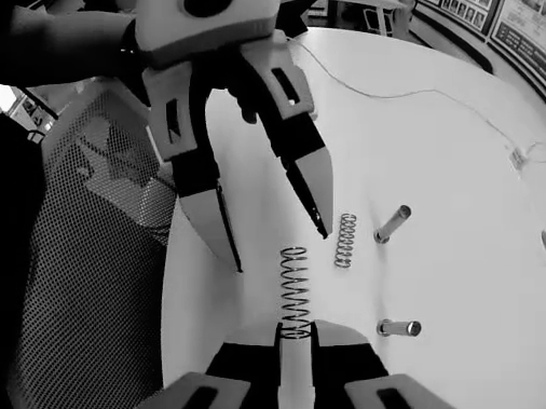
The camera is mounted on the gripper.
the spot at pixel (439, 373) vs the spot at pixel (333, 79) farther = The spot at pixel (333, 79).
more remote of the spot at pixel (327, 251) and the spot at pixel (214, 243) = The spot at pixel (327, 251).
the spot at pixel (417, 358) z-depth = 5.8 inches.
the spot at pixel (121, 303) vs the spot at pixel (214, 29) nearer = The spot at pixel (214, 29).
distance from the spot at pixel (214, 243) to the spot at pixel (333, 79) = 14.8 inches.
